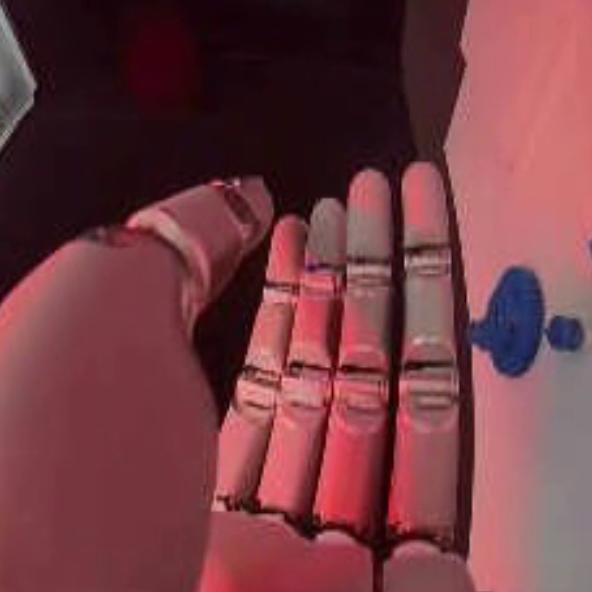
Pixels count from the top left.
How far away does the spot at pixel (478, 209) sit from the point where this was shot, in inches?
12.2 inches

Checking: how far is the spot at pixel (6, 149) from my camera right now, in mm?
1144 millimetres

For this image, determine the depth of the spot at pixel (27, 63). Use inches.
48.0 inches

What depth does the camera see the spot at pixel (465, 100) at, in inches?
13.3 inches

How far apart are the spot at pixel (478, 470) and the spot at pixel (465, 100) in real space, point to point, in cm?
27.7 centimetres

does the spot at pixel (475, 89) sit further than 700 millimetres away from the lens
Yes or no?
no

